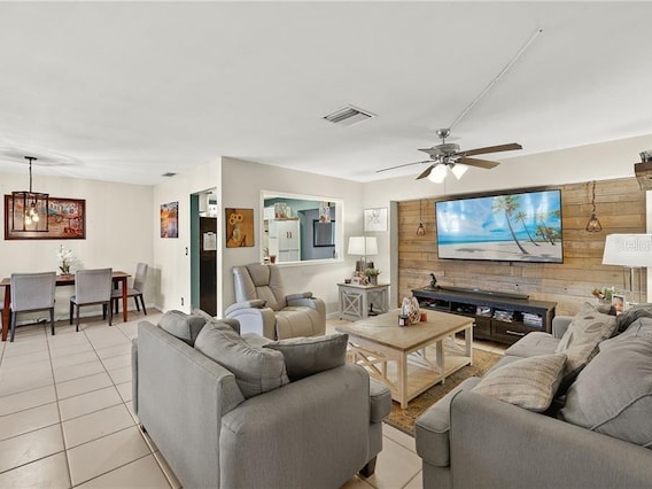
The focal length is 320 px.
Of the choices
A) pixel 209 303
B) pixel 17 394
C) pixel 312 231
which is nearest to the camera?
pixel 17 394

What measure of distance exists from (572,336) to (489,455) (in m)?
1.23

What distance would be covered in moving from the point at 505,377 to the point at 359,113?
2245 millimetres

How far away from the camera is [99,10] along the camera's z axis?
58.9 inches

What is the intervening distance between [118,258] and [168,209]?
1.38 m

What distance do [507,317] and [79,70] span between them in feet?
15.5

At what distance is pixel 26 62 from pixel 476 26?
259cm

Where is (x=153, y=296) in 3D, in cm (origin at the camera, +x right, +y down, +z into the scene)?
(-332, 100, 612)

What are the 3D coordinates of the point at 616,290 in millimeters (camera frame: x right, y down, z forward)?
(3197, 512, 3685)

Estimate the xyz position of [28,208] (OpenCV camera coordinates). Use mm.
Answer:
(-4598, -557, 4857)

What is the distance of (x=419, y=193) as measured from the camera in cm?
523

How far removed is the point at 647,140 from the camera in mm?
3432

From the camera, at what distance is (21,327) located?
4725mm

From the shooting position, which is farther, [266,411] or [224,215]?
[224,215]

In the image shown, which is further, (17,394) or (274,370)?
(17,394)

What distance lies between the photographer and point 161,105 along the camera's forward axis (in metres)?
2.56

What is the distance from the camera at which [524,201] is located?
166 inches

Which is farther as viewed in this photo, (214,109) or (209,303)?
(209,303)

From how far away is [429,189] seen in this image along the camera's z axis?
5.10m

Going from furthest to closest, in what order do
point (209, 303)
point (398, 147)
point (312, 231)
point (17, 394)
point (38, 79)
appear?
point (312, 231) → point (209, 303) → point (398, 147) → point (17, 394) → point (38, 79)

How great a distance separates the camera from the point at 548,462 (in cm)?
114

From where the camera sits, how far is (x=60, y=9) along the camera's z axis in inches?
58.4

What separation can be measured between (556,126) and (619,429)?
2999 mm
